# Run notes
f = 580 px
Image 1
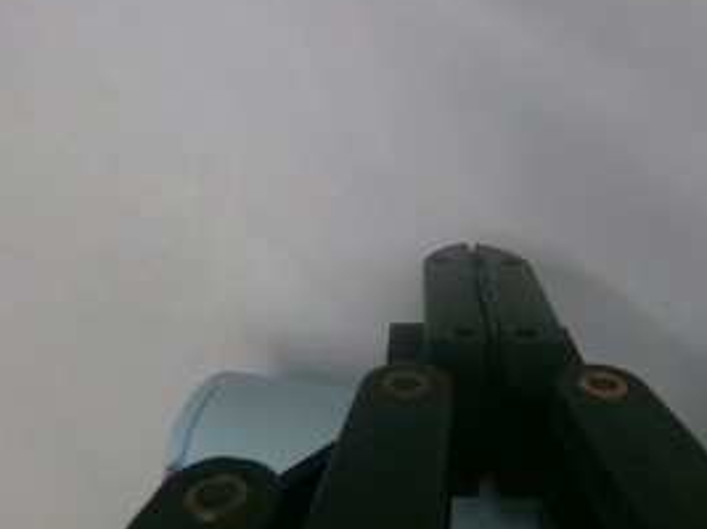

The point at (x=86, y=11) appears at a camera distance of 0.150 meters.
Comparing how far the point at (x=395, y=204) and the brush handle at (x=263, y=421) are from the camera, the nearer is the brush handle at (x=263, y=421).
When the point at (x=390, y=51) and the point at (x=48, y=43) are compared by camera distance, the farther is the point at (x=48, y=43).
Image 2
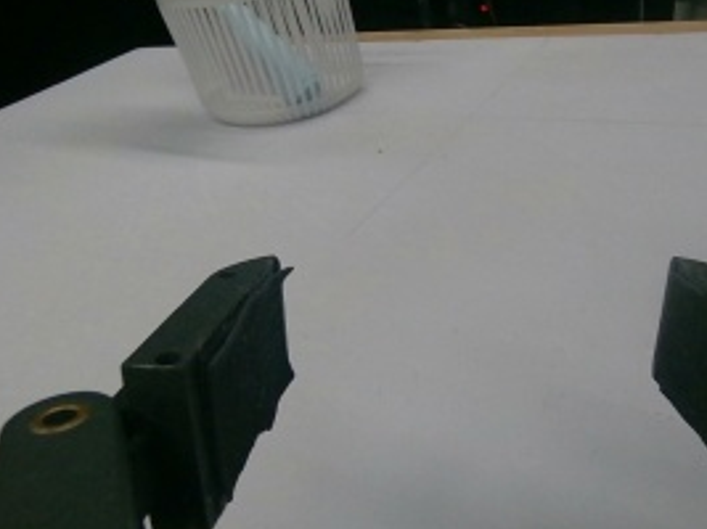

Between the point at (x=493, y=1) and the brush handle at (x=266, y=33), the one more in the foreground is the brush handle at (x=266, y=33).
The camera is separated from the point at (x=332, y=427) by 0.181 meters.
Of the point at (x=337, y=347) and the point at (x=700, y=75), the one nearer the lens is the point at (x=337, y=347).
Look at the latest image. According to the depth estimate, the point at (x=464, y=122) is 0.341 meters from the camera.
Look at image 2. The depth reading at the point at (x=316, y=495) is 0.163 meters.
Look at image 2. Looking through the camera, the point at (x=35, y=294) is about 0.294 meters away.
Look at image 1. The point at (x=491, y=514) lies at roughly 0.078 meters from the camera.
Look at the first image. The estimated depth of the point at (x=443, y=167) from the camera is 0.122 meters.
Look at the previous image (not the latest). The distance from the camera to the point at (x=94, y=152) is 0.144 meters.
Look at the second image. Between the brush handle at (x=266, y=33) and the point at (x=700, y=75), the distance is 0.262 meters.
